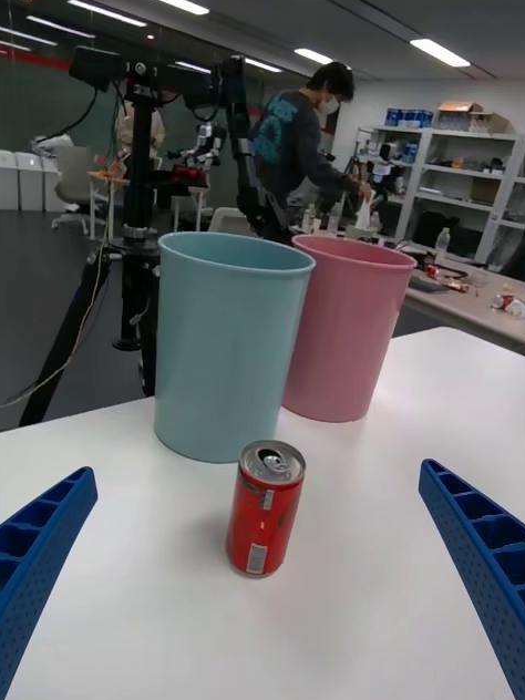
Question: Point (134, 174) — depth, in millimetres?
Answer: around 788 millimetres

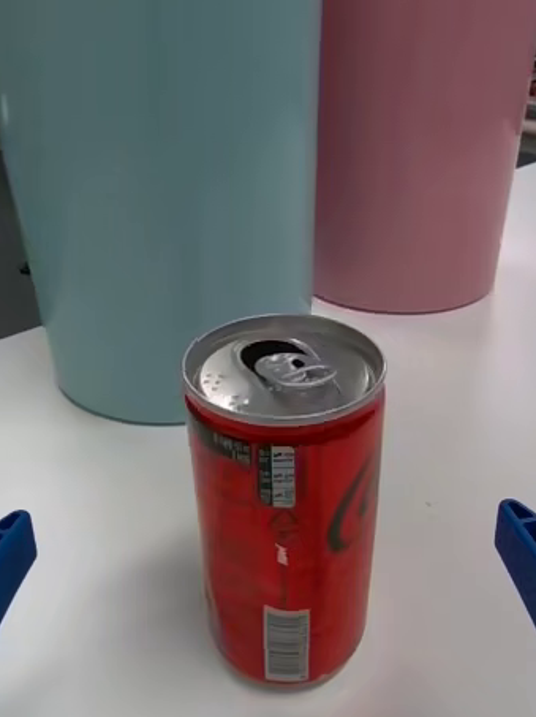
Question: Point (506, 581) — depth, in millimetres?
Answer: around 219 millimetres

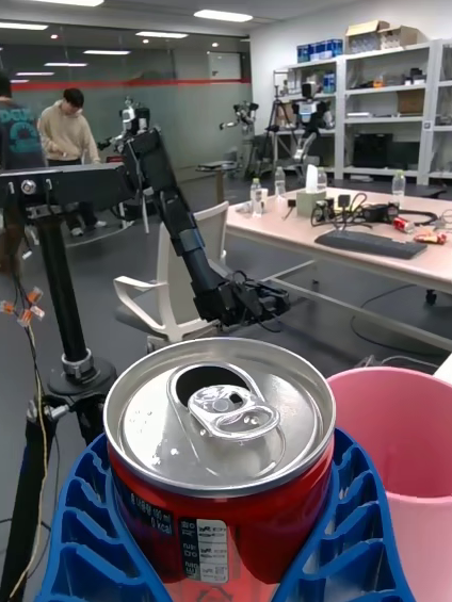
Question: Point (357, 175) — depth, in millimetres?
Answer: around 7191 millimetres

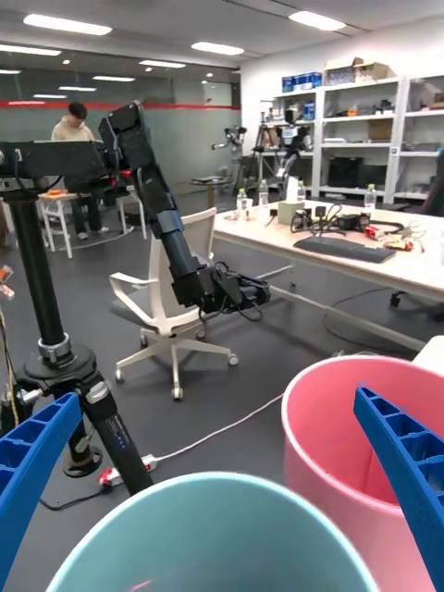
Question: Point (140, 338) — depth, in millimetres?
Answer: around 2423 millimetres

